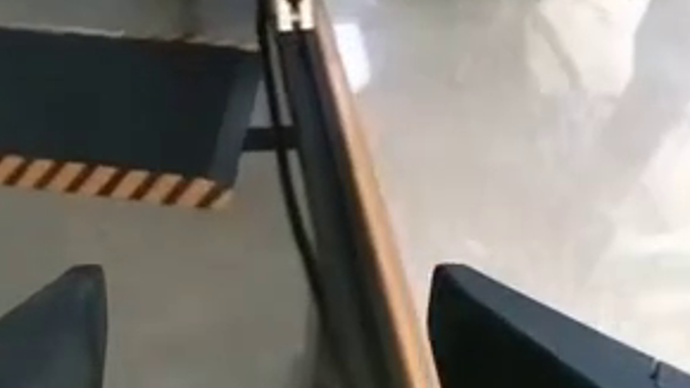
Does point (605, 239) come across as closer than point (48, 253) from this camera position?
Yes

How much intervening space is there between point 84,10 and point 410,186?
1595mm

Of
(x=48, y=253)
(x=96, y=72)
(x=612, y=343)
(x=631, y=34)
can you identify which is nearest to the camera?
(x=612, y=343)

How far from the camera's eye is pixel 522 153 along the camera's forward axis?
0.371 meters

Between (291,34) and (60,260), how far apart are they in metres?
1.000

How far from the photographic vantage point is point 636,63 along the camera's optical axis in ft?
1.400

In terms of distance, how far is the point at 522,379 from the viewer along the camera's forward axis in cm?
8.6

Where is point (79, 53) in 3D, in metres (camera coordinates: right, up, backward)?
(-0.585, 0.311, -1.640)

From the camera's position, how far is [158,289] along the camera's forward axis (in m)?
1.268

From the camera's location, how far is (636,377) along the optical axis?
0.256 ft

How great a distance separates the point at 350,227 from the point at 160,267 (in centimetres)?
102.3

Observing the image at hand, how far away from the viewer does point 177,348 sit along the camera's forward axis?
119.2cm

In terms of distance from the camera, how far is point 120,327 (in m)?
1.207

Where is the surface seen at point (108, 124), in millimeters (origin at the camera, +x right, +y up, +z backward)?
(-472, 138, -1495)

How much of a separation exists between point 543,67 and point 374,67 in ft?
0.282

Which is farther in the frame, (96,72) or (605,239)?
(96,72)

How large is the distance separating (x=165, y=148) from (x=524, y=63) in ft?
3.724

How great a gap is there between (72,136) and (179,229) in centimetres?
31.4

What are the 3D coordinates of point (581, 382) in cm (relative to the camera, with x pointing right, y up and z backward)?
(2.2, -1.7, -7.7)

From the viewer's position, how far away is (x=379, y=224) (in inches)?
13.03

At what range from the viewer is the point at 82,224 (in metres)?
1.345

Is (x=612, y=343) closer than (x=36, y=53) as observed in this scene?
Yes

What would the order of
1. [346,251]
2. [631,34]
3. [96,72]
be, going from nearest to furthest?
[346,251] → [631,34] → [96,72]
